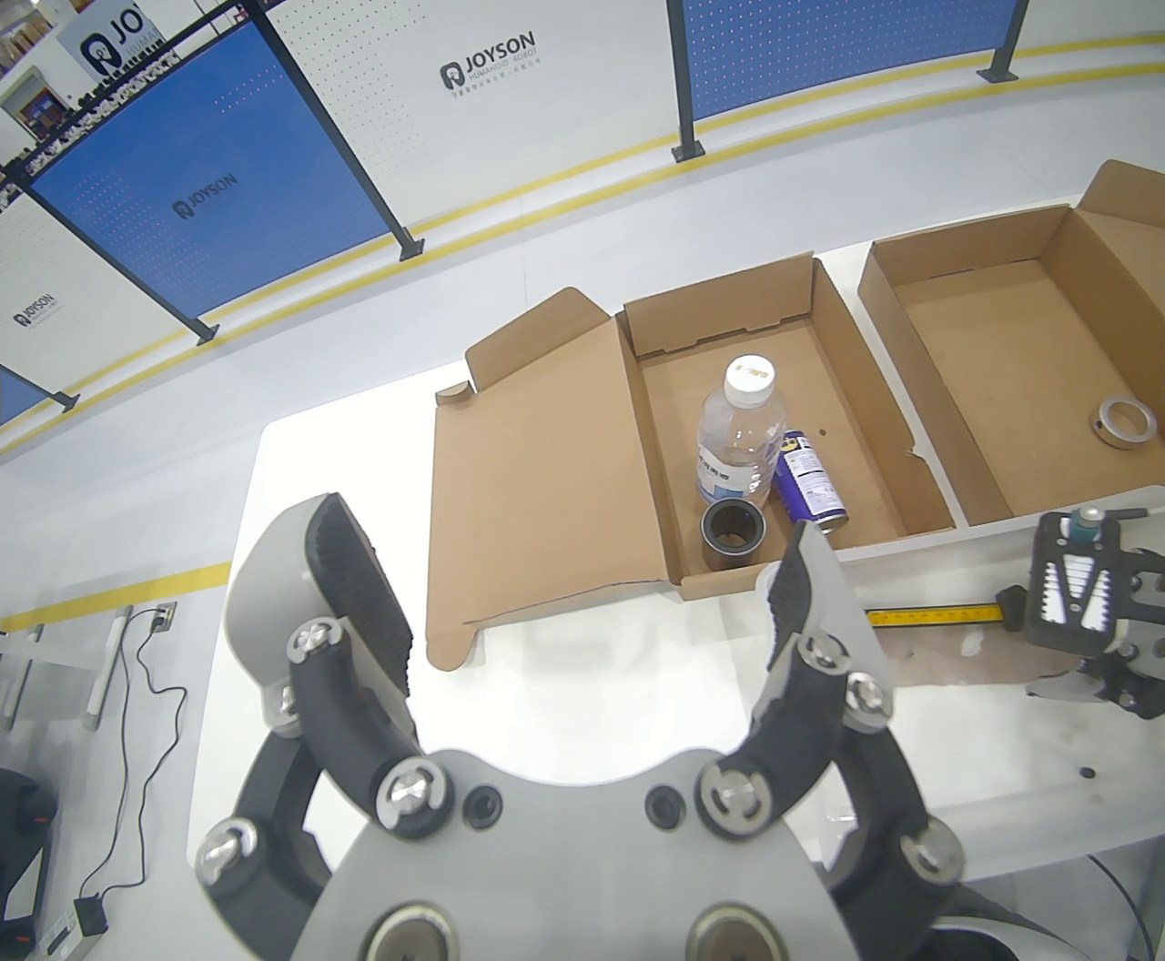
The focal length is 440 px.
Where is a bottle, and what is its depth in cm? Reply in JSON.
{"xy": [742, 425], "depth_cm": 29.6}
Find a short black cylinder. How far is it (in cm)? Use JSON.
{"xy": [734, 525], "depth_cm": 36.4}
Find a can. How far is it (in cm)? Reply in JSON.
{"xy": [803, 485], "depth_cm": 37.4}
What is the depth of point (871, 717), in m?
0.077
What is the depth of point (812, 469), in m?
0.379
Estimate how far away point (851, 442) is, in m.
0.421
